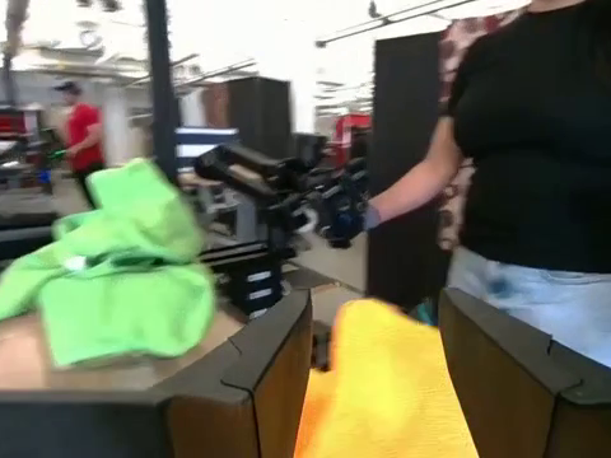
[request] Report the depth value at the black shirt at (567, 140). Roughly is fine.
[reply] 57 centimeters
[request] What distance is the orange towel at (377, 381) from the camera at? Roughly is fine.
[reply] 19 centimeters
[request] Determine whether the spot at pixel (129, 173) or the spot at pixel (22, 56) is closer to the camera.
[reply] The spot at pixel (129, 173)
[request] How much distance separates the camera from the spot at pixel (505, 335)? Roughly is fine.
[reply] 7 centimeters
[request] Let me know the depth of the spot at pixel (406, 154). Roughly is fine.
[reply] 263 centimeters
